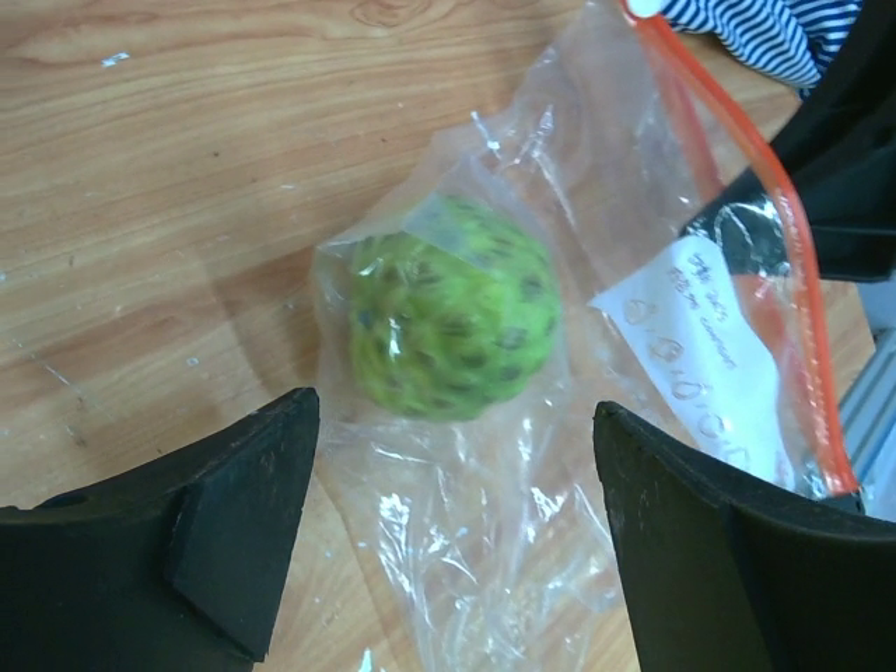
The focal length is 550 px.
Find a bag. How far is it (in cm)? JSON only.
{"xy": [496, 248], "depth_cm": 16.9}
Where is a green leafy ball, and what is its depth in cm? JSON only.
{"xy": [455, 297], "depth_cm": 15.8}
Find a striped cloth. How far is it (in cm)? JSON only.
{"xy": [786, 38], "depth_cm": 42.2}
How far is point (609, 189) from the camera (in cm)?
31.8
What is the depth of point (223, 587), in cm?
9.2
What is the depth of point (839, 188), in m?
0.213
